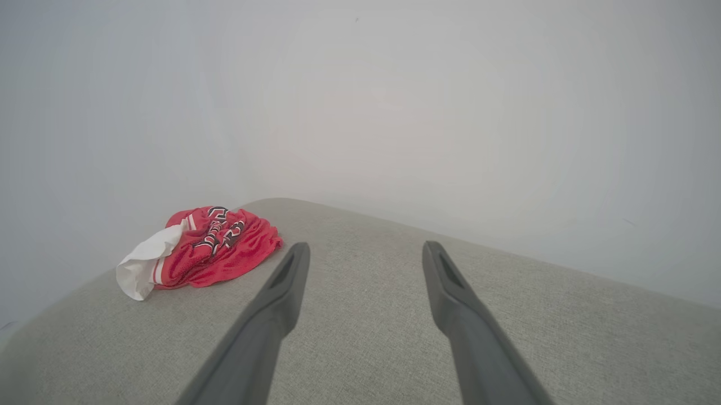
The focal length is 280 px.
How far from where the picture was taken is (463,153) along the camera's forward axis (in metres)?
0.522

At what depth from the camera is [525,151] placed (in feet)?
1.526

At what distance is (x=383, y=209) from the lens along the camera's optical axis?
2.224 feet

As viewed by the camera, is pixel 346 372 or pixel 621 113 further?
pixel 621 113

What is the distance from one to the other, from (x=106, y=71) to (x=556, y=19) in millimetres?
978

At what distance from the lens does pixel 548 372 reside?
0.773 ft

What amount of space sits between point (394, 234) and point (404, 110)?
252 mm

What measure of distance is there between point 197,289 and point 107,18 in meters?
0.770

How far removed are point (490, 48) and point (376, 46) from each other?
0.666 feet

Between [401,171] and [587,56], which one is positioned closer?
[587,56]

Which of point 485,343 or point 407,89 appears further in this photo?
point 407,89

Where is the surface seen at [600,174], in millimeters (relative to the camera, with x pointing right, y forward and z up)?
(376, 423, 41)

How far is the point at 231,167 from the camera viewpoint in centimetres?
98.3

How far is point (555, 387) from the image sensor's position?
0.224 m

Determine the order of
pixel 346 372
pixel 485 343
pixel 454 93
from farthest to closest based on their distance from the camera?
pixel 454 93, pixel 346 372, pixel 485 343

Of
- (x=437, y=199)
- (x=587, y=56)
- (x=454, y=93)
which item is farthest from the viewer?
(x=437, y=199)

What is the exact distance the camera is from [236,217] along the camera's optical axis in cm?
44.8

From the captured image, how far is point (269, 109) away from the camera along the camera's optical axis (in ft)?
2.464

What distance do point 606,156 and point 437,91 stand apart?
0.922 feet

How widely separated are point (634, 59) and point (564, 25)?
10.1cm

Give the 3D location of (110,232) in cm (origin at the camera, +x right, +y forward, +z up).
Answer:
(-70.6, 77.2, -9.0)

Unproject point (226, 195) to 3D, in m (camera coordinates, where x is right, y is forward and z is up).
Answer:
(-0.498, 1.043, 0.021)

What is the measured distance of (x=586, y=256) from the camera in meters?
0.478
